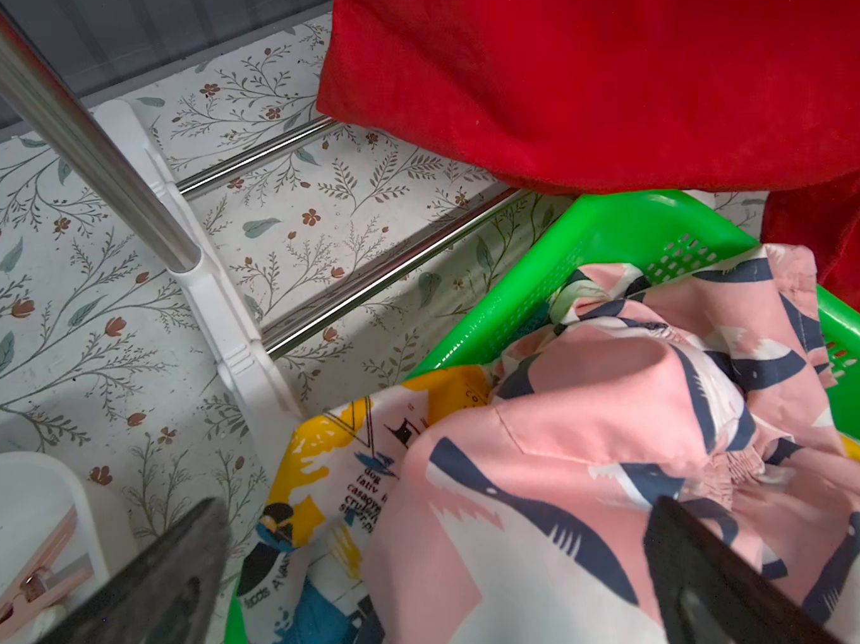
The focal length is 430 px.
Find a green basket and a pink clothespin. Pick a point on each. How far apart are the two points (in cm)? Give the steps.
Green basket: pixel (660, 232), depth ~ 31.0 cm
Pink clothespin: pixel (33, 592), depth ~ 24.3 cm
Gap in the image plane ~ 44.2 cm
Depth gap = 31.0 - 24.3 = 6.7 cm
Total distance = sqrt(gap in the image plane**2 + depth gap**2) = sqrt(44.2**2 + 6.7**2) = 44.7 cm
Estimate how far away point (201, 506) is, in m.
0.088
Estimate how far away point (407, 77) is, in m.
0.257
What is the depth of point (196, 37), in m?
0.487
